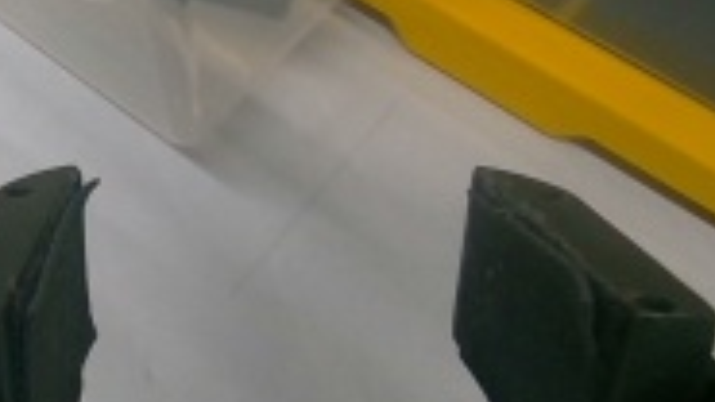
Need depth of point <129, 90> from the camera. (in metres) Just the number.
0.200
Need depth of point <125, 315> from the camera. (in metres) Just the number.
0.207
Need depth of point <430, 257> from the camera. (in metres) Just the number.
0.225
Need depth of point <334, 353> from the camera. (in metres) Just the number.
0.209
